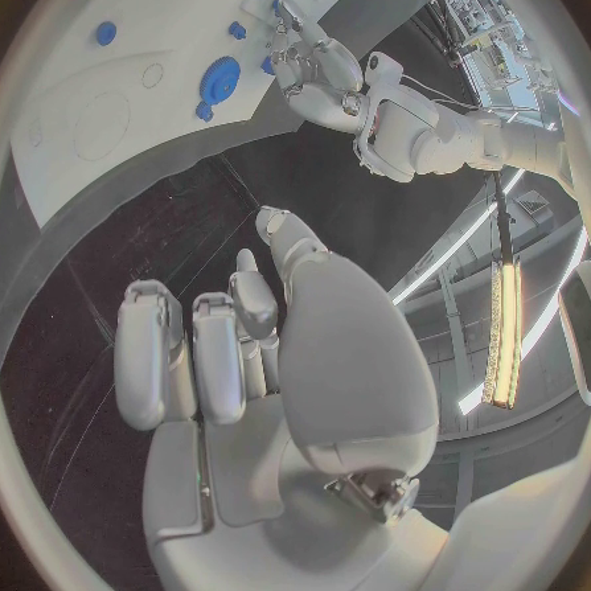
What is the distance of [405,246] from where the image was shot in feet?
3.585

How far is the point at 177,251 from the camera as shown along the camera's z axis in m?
0.672

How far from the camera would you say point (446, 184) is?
0.877 meters

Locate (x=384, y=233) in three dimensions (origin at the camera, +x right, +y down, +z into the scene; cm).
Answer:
(57.5, -32.0, 104.4)

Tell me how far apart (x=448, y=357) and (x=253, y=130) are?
3.161m

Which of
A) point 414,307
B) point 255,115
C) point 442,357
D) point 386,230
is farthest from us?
point 414,307

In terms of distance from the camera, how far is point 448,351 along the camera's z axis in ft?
6.824

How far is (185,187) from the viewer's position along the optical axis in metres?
0.644

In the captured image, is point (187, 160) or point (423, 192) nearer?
point (187, 160)

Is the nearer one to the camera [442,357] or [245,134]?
[245,134]

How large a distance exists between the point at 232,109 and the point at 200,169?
584mm

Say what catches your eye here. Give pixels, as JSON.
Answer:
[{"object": "gear", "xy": [224, 74]}]

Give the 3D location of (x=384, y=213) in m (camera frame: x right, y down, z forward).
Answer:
(0.552, -0.405, 0.981)

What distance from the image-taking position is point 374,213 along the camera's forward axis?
980 millimetres

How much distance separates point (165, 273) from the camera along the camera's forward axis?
648 mm

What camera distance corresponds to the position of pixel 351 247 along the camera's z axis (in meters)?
1.086

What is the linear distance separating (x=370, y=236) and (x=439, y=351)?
2.354m

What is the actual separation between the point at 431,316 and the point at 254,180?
9.861 ft
